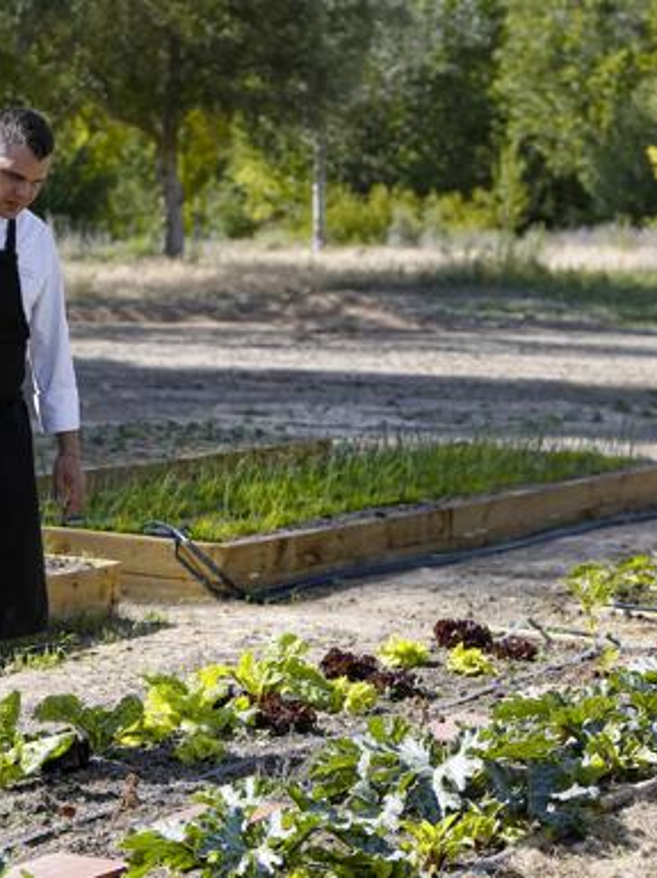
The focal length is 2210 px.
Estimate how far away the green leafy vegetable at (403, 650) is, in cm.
731.2
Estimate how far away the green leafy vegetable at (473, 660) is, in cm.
730.1
